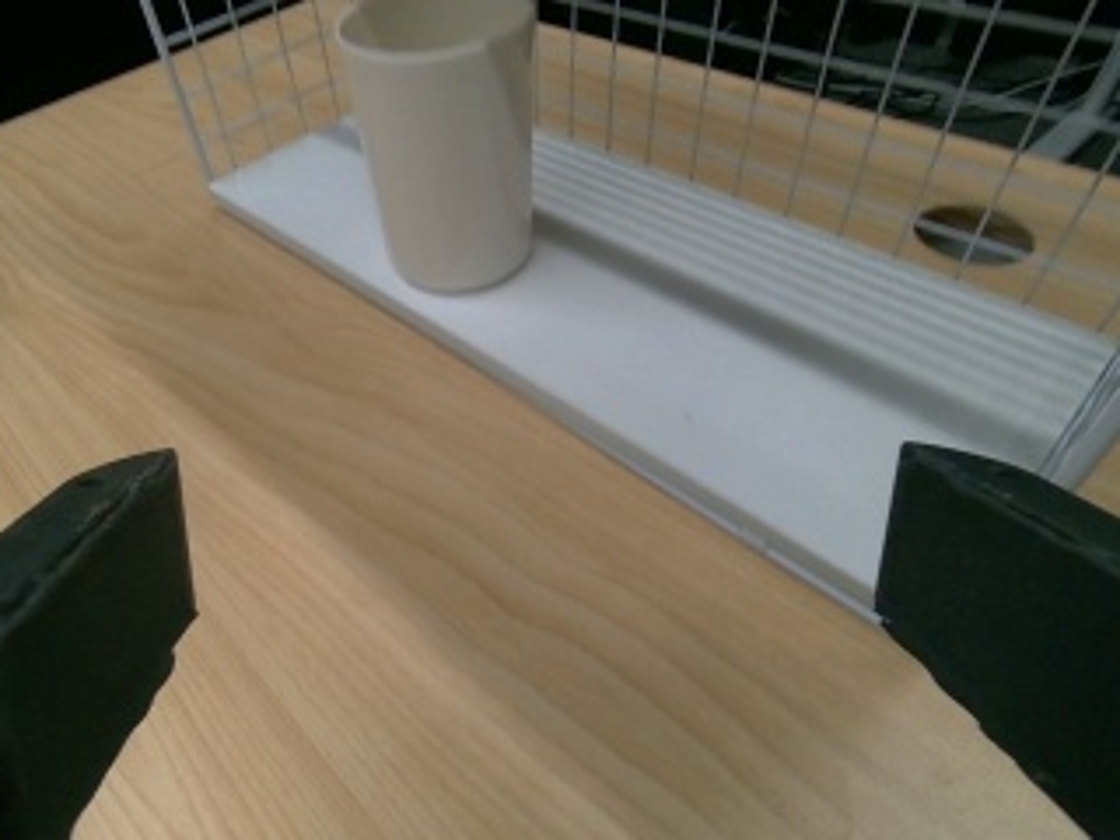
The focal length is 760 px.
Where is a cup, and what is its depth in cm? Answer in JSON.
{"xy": [446, 141], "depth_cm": 26.9}
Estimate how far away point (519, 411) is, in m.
0.300
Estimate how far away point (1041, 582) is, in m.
0.067
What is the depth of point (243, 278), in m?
0.377
